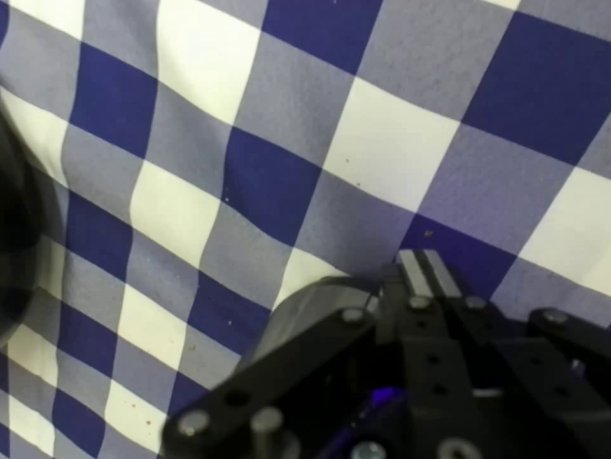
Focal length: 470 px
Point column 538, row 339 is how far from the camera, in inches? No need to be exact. 4 in
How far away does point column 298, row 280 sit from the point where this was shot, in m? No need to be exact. 0.23 m
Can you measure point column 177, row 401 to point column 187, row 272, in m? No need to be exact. 0.10 m
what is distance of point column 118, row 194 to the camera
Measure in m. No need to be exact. 0.26 m
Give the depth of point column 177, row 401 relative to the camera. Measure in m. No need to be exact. 0.31 m
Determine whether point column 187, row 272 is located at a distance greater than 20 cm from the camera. yep
